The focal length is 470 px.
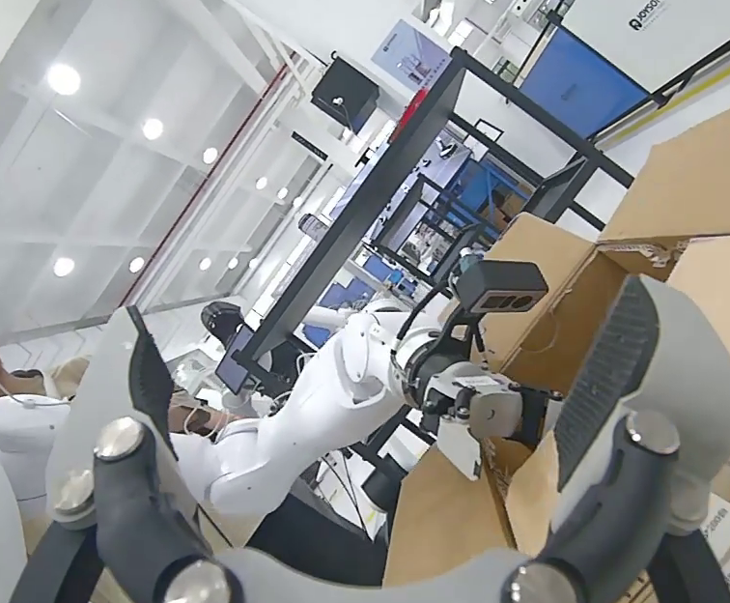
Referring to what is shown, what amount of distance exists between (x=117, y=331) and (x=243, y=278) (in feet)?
20.728

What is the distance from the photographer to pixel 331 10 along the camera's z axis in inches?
129.80

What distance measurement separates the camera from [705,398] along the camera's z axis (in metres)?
0.075

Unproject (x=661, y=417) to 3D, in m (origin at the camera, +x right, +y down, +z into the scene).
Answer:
(0.046, 0.019, 0.073)

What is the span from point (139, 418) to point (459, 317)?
331 mm

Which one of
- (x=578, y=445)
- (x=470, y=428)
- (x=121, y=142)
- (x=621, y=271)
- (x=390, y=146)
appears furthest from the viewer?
(x=121, y=142)

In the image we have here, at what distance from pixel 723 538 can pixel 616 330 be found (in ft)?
0.652

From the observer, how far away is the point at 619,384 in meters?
0.081

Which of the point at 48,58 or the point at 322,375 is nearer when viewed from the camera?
the point at 322,375

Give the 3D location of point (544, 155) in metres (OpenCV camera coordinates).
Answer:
(1.313, -1.068, 3.352)

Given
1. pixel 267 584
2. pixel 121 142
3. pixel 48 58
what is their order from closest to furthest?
pixel 267 584, pixel 48 58, pixel 121 142

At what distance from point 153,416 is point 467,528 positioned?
0.314 m

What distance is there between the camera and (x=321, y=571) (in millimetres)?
928

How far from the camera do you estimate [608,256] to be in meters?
0.483

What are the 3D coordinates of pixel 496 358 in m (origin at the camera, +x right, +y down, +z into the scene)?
(0.143, 0.066, 0.528)

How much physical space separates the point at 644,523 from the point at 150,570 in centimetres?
6.7

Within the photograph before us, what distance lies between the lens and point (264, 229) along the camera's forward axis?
19.940ft

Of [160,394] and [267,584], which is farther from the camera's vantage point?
[160,394]

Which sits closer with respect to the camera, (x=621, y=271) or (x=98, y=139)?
(x=621, y=271)

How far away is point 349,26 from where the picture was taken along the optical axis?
3.311 m

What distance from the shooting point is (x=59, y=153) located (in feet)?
13.612

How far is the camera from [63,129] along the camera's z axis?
401.0cm

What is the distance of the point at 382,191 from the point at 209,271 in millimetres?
5590
